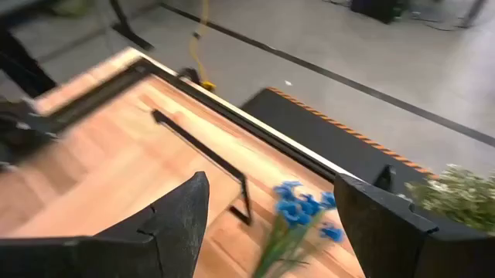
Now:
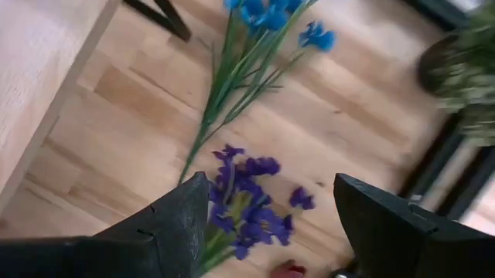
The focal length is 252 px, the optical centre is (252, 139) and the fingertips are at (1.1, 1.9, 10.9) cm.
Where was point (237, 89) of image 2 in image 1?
[278, 261]
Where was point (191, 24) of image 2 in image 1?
[255, 217]
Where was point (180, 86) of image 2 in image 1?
[240, 254]
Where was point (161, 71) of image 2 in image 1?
[230, 244]
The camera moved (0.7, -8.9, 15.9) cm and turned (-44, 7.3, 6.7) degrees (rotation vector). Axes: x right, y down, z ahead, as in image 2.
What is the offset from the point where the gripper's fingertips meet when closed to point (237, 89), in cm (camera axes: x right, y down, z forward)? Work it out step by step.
Match in image 1: (278, 261)
Lens distortion: small, but the parallax is too slight for a reliable depth
Estimated depth: about 29.3 cm
Right of the camera = (x - centre x) * depth / focal length = (237 - 252) * 29.3 / 252 = -1.7 cm
Down from the camera = (y - centre y) * depth / focal length = (89 - 139) * 29.3 / 252 = -5.8 cm
Offset = (right, down, depth) - fingertips = (-1.7, -5.8, 29.3) - (1.1, 1.9, 10.9) = (-2.8, -7.7, 18.4) cm
Would closing now pinch that exact spot? no
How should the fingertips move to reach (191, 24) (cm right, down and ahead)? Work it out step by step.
Match in image 1: (255, 217)
Lens distortion: small
Corrected for the turn = (255, 217) rotated by (44, -7.3, -6.7) degrees = (217, 13)
Disparity in x = 217 - 191 = 26 px
Pixels from centre = 217 - 252 = -35 px
Depth = (focal length * move right - pixels from centre * move ahead) / disparity = (252 * 0.7 - (-35) * 15.9) / 26 = (176.4 - (-556.5)) / 26 = 732.9 / 26 = 28.2 cm
Right of the camera: about -6.9 cm
Down from the camera: about -13.0 cm
Offset = (right, down, depth) - fingertips = (-6.9, -13.0, 28.2) - (1.1, 1.9, 10.9) = (-8.0, -14.9, 17.3) cm
Would closing now pinch that exact spot? no
